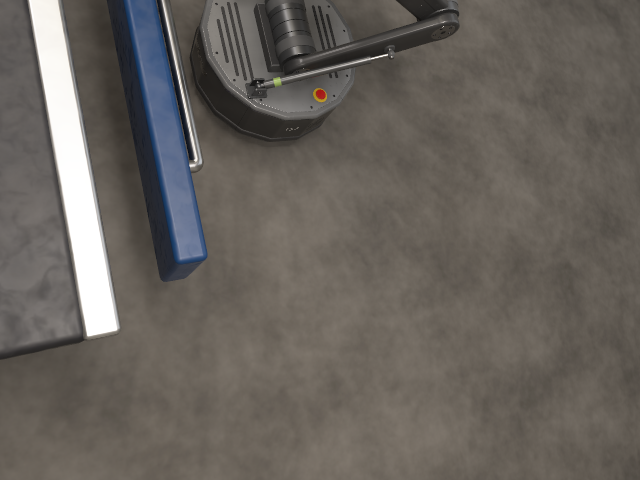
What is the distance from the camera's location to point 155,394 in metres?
1.521

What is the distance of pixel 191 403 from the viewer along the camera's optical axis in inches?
61.17

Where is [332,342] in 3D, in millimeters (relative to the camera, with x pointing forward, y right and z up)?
(1768, 42, -343)

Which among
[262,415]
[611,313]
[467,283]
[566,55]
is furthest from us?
[566,55]

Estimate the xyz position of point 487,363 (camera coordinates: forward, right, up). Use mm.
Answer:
(1994, 631, -466)

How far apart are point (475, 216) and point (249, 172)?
93.7 cm

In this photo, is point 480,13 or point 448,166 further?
point 480,13

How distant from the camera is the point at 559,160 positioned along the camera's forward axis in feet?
7.821

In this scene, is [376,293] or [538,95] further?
[538,95]

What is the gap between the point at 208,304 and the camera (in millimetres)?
1635

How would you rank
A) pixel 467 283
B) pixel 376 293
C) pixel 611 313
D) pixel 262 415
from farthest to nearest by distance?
pixel 611 313, pixel 467 283, pixel 376 293, pixel 262 415

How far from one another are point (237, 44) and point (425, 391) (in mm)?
1311

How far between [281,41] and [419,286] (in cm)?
97.9

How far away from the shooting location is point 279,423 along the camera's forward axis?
1.641 metres

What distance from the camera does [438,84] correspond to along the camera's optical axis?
2.199m

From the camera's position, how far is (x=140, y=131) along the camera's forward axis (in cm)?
102.9

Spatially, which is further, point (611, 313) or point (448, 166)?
point (611, 313)

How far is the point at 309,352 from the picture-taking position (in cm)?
172.9

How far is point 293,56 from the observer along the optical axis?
1537 mm

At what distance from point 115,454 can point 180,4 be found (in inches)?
56.97

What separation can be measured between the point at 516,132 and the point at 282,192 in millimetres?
1151

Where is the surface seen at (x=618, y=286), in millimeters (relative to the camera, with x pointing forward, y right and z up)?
(2358, 1331, -207)

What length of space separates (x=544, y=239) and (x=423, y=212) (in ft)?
1.985
